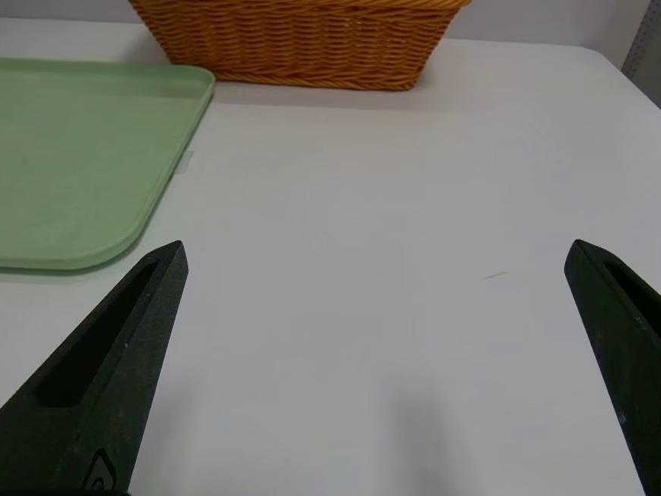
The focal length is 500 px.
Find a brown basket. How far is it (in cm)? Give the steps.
Pixel: (356, 44)
Edge pixels: (160, 45), (435, 45)
Size in pixels = 435 - 160 = 275 px
Real size ≈ 23.9 cm
Depth = focal length × real size / size in pixels = 500 × 23.9 / 275 = 43.5 cm
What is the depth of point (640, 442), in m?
0.087
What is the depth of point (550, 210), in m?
0.323
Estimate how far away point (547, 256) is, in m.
0.289
